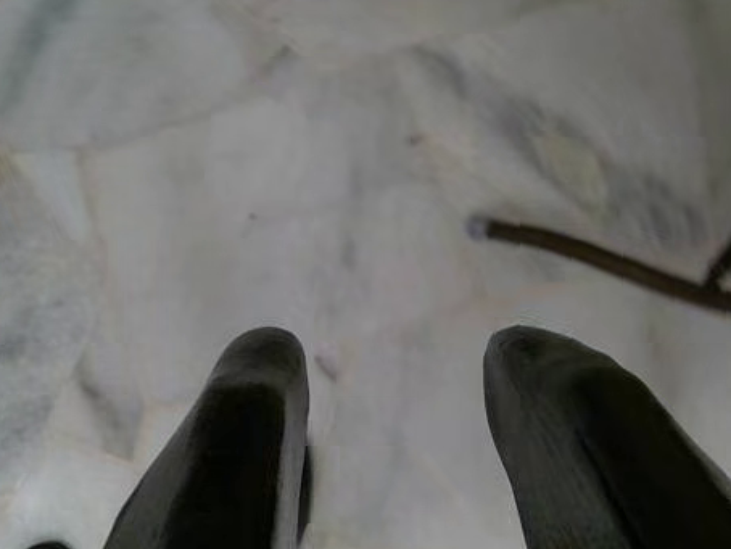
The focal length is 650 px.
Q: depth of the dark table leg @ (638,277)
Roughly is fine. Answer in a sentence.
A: It's roughly 60 cm from the lens.
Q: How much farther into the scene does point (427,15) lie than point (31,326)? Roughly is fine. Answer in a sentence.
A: My estimate is 16 cm.
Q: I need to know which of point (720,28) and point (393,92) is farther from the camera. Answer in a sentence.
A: That would be point (720,28).
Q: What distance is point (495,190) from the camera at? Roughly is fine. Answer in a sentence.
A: The depth is 75 cm.
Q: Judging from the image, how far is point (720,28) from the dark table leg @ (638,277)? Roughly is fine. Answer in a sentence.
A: That's roughly 51 cm.
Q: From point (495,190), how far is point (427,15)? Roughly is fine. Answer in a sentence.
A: It comes to 26 cm.
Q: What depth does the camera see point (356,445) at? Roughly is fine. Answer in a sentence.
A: The depth is 67 cm.
